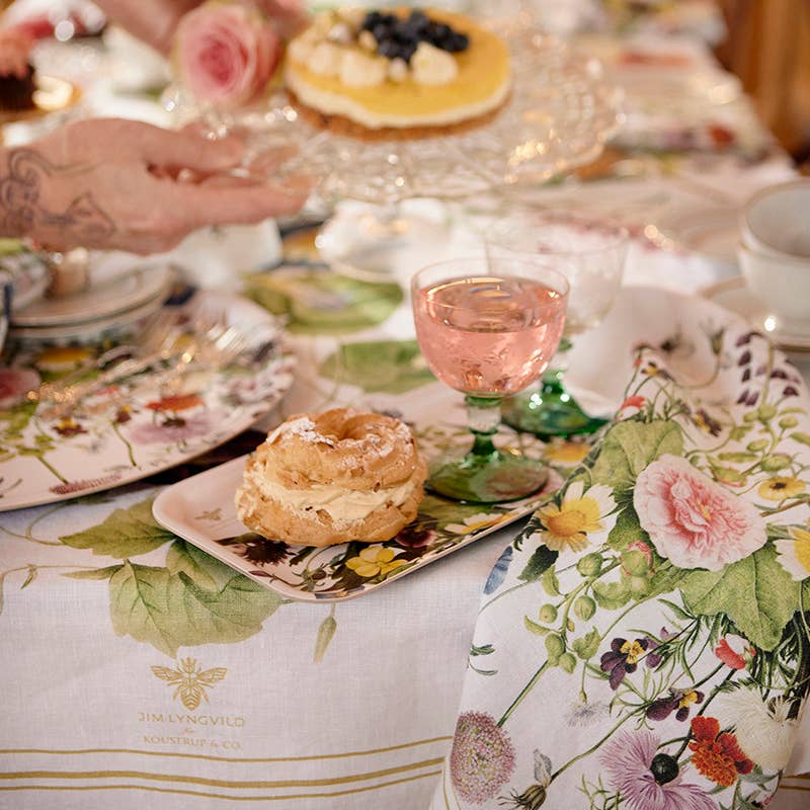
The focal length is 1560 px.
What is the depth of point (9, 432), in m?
0.924
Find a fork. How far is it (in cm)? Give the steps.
Position in the image: (168, 351)
Edges: (43, 414), (241, 333)
Span in pixels = sqrt((241 - 43)^2 + (414 - 333)^2) = 214 px
Real span ≈ 13.9 cm
Depth = focal length * real span / span in pixels = 1560 * 13.9 / 214 = 101.3 cm
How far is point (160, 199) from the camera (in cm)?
98.7
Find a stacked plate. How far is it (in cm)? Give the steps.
Position in the image: (93, 305)
Edges: (10, 331), (172, 278)
Span in pixels = sqrt((172 - 10)^2 + (331 - 278)^2) = 170 px
Real span ≈ 11.5 cm
Depth = focal length * real span / span in pixels = 1560 * 11.5 / 170 = 105.5 cm
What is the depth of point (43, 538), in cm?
83.9
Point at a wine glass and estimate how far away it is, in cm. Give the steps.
Position in the image: (488, 359)
Edges: (484, 501), (492, 258)
Span in pixels = sqrt((492 - 484)^2 + (501 - 258)^2) = 243 px
Real span ≈ 13.4 cm
Depth = focal length * real span / span in pixels = 1560 * 13.4 / 243 = 86.0 cm
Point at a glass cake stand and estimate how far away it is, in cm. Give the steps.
Position in the image: (453, 161)
Edges: (249, 170), (620, 91)
Span in pixels = sqrt((620 - 249)^2 + (170 - 91)^2) = 379 px
Real span ≈ 27.8 cm
Depth = focal length * real span / span in pixels = 1560 * 27.8 / 379 = 114.4 cm
